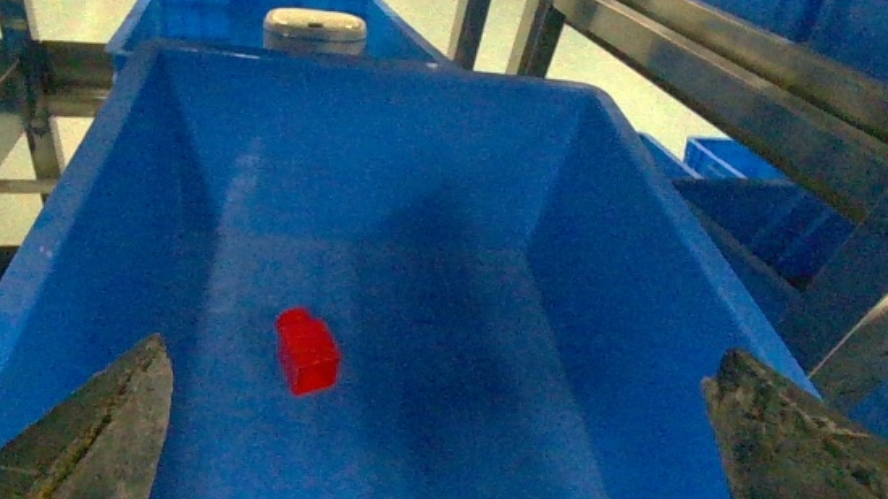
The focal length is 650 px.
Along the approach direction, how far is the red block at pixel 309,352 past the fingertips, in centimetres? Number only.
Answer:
26.1
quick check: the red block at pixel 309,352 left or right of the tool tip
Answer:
left
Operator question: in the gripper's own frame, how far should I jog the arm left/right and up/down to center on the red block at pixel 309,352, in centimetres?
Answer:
left 6.4, down 23.5
